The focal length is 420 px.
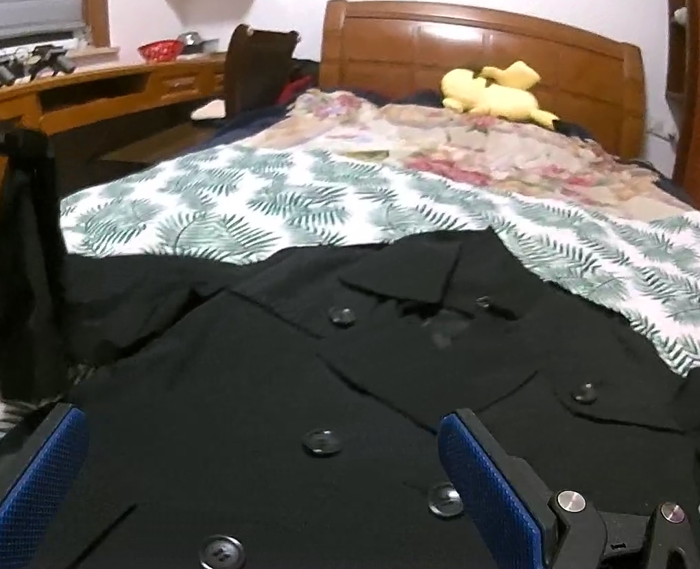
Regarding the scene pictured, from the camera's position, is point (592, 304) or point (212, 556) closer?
point (212, 556)

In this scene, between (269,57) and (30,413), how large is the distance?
1411 millimetres

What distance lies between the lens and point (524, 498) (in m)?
0.077

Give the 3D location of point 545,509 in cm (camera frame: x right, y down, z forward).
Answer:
(4.3, 4.6, 7.3)

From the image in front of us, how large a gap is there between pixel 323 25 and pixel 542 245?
162.0 centimetres

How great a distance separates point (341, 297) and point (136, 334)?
0.186 meters

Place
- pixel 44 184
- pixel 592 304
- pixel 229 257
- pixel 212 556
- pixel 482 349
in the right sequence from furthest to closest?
pixel 229 257 → pixel 592 304 → pixel 482 349 → pixel 44 184 → pixel 212 556

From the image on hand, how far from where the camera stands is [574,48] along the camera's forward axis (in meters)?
1.399

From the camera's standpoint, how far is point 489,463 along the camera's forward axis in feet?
0.300

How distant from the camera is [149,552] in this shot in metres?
0.159

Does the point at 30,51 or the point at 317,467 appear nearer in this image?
the point at 317,467

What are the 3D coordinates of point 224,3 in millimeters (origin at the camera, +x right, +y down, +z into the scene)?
(-581, -1492, 1789)

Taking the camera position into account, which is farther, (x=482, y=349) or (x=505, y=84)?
(x=505, y=84)

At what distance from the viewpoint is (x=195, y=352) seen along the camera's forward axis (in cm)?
29.0

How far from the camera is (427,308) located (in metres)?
0.397

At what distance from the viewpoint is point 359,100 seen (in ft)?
4.977

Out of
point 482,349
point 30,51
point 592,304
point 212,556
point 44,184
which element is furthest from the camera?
point 30,51

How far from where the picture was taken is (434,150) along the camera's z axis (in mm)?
1129

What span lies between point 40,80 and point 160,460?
127.8 cm

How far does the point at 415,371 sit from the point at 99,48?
6.381 feet

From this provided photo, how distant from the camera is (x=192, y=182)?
71.1 centimetres

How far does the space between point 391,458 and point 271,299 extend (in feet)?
0.563

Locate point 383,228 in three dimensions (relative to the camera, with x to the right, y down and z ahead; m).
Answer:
(0.047, -0.076, 0.580)
